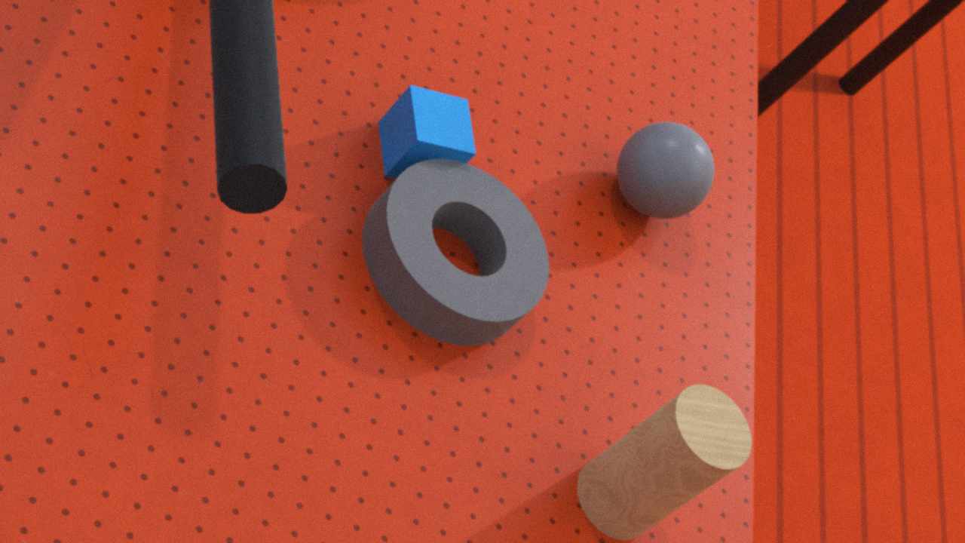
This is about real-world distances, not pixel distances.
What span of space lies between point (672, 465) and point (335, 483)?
0.12 m

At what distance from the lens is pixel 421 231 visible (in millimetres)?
690

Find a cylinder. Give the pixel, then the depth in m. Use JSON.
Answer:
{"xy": [664, 462], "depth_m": 0.656}

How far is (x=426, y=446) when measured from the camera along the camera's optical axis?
2.187 feet

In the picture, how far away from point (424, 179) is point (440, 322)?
0.06 m

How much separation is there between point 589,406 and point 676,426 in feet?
0.24

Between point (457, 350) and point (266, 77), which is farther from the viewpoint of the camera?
point (457, 350)

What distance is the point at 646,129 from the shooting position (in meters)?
0.77

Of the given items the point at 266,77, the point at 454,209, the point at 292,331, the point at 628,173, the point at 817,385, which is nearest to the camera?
the point at 266,77

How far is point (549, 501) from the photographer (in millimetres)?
684

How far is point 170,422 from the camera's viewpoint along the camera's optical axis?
0.61m

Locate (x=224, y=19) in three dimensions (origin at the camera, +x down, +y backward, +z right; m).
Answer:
(-0.084, -0.639, -0.087)

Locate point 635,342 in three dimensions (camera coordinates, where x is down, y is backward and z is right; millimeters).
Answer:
(28, -748, 60)

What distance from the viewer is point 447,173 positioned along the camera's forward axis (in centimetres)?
71.3

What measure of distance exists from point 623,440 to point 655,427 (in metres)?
0.02

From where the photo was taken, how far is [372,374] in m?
0.67

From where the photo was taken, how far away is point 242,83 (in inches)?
24.20

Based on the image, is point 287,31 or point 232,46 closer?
point 232,46
